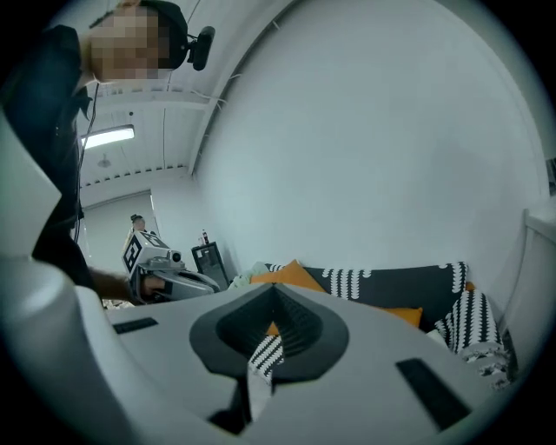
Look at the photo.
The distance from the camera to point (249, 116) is one hundred six centimetres.
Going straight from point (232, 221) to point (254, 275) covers eighty-seven centimetres.
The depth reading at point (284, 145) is eighty-eight centimetres.
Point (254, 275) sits one hundred nineteen centimetres from the camera.
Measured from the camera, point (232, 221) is one hundred seventy-seven centimetres away.
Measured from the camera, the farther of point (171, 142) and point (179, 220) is point (179, 220).
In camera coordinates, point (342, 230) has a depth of seventy-three centimetres.
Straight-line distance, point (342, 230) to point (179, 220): three hundred five centimetres.
